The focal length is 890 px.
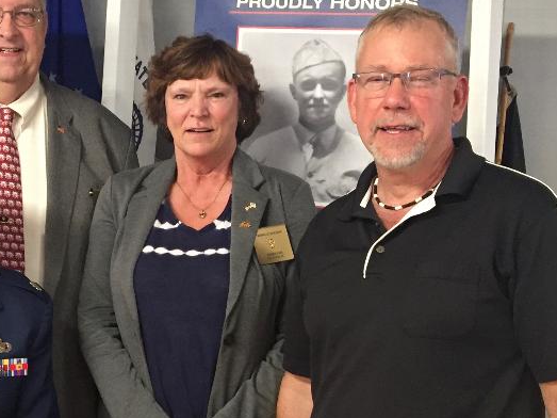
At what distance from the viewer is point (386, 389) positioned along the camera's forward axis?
4.66 ft

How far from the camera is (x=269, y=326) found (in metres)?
1.82

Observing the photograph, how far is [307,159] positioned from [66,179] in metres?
0.56

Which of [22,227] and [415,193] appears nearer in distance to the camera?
[415,193]

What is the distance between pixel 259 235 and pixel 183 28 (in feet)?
5.21

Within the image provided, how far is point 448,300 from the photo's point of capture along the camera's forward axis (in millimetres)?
1375

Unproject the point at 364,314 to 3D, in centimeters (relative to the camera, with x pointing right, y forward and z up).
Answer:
(14, 145, -17)

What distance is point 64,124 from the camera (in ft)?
6.62

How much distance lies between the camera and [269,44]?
6.96ft

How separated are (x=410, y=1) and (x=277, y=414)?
959mm

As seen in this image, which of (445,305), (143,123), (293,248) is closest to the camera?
(445,305)

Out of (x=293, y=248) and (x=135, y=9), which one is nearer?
(x=293, y=248)

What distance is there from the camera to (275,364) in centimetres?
180

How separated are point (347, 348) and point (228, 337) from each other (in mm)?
347

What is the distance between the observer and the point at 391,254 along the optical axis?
1.45 metres

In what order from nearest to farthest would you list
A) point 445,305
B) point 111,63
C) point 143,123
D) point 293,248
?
point 445,305 → point 293,248 → point 111,63 → point 143,123

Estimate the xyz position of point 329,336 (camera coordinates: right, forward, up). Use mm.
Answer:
(86, 1510, -215)

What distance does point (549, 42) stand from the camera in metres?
2.82

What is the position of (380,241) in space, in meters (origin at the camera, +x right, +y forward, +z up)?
(0.17, 1.46, -0.05)

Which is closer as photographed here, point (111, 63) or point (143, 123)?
point (111, 63)

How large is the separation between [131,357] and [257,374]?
257 millimetres

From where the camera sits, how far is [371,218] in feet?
4.97

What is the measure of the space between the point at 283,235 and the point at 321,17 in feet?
1.89
